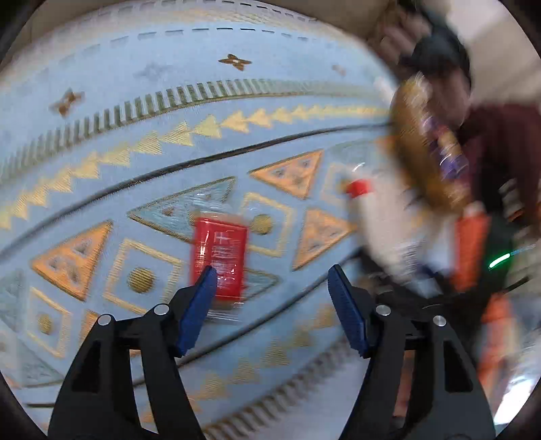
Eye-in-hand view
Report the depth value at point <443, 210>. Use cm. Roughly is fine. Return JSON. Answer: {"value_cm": 24}
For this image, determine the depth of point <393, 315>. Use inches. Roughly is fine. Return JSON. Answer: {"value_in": 3}
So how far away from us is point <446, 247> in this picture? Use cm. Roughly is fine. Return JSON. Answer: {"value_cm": 31}
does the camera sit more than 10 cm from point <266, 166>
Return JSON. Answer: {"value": true}
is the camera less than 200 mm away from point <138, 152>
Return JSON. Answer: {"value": true}
